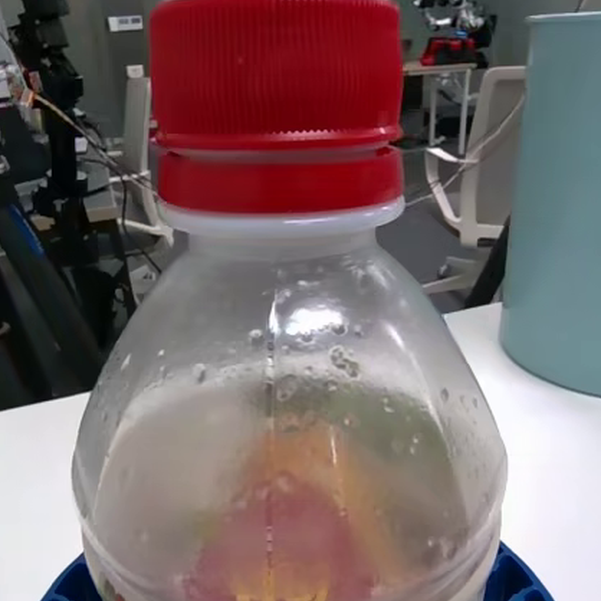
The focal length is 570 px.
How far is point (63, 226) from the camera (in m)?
0.703
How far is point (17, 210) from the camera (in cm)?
59.4
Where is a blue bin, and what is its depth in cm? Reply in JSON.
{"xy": [578, 196], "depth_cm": 32.4}
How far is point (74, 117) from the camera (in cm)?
63.3
